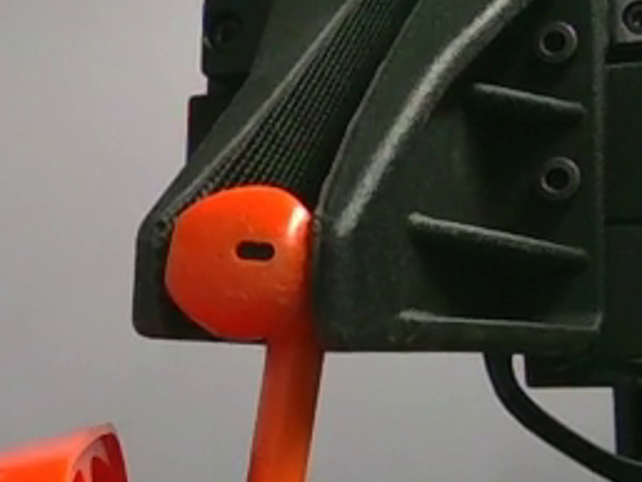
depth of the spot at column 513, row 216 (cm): 15.7
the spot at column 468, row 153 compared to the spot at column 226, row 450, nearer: spot at column 468, row 153
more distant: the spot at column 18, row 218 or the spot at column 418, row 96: spot at column 18, row 218
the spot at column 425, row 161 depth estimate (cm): 12.8
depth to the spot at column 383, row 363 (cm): 82.4
